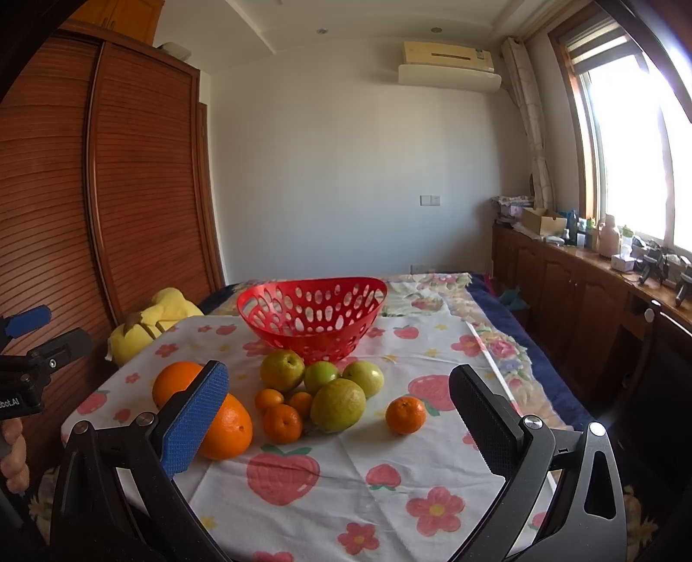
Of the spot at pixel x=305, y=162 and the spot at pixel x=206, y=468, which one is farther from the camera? Farther: the spot at pixel x=305, y=162
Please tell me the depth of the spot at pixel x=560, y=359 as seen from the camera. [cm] It's about 109 cm away.
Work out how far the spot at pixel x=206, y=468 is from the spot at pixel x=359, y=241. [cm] About 212 cm apart.
